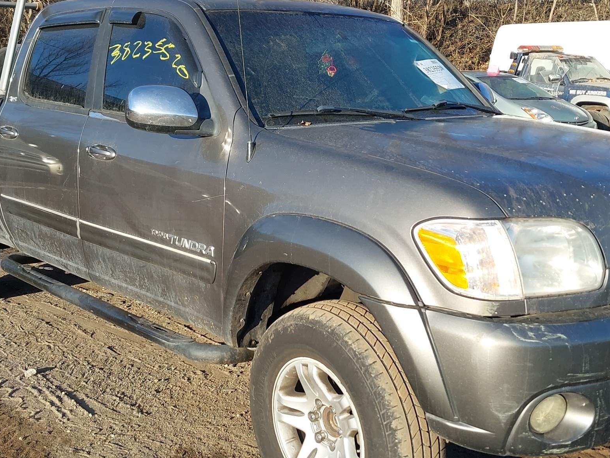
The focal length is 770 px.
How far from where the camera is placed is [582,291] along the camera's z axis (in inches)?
97.4

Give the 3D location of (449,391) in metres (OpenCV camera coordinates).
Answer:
(0.45, 0.50, 2.41)

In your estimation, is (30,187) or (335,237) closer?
(335,237)

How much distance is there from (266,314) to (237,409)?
3.14 ft

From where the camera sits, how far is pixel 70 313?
538 cm

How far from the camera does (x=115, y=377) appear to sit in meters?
4.33

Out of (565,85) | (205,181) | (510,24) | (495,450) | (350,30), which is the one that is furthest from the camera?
(510,24)

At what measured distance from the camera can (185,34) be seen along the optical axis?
3514 millimetres

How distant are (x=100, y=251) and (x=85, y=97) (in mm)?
805

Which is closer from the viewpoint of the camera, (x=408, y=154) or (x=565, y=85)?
(x=408, y=154)

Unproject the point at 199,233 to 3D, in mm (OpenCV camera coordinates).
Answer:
(-439, 18, 3229)

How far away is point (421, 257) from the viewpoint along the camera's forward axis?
2.46 metres

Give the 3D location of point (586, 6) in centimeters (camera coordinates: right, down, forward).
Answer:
(927, -731, 2506)

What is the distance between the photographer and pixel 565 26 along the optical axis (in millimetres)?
18252

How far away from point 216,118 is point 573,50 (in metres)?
16.7

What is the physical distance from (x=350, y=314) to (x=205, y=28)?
1.54m

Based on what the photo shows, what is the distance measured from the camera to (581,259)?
248 cm

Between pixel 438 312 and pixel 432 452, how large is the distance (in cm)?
49

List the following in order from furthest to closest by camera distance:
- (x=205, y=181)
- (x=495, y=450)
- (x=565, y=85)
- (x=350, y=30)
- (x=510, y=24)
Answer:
(x=510, y=24), (x=565, y=85), (x=350, y=30), (x=205, y=181), (x=495, y=450)

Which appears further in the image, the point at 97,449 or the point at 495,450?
the point at 97,449

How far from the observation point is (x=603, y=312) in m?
2.46

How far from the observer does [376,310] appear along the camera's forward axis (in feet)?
8.35

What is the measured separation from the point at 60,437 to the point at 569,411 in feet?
7.58
